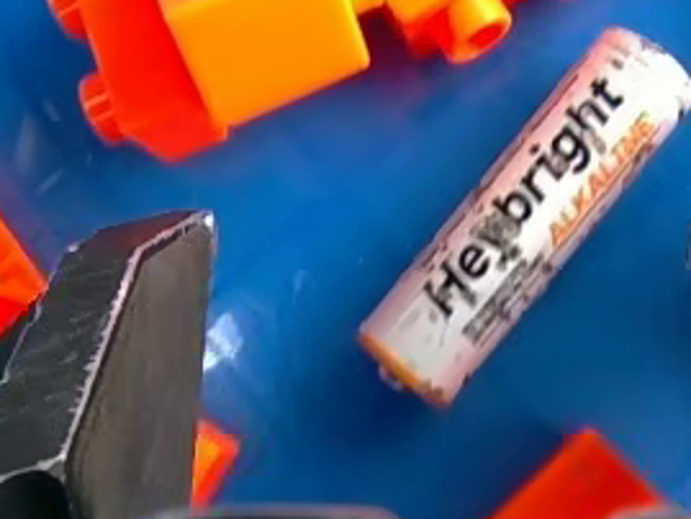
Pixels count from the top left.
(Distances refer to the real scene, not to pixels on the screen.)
The distance of the spot at pixel <348, 140> from the spot at pixel <250, 214> is about 16mm.
The spot at pixel <283, 448> is at a depth of 124mm.
The spot at pixel <314, 235> and the spot at pixel <283, 448> are 27mm apart.
The spot at pixel <407, 73> sits 131mm from the camera.
The real-world distance between the spot at pixel <407, 73> and the spot at pixel <181, 16> is approximately 37mm.
In this image, the depth of the spot at pixel <250, 214> is roughly 130mm.
